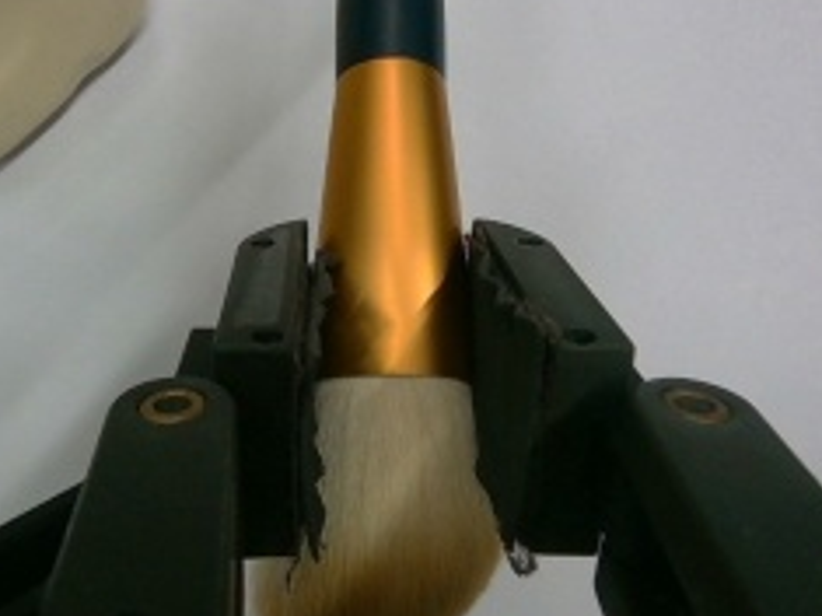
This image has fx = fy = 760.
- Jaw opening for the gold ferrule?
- 1.9 centimetres
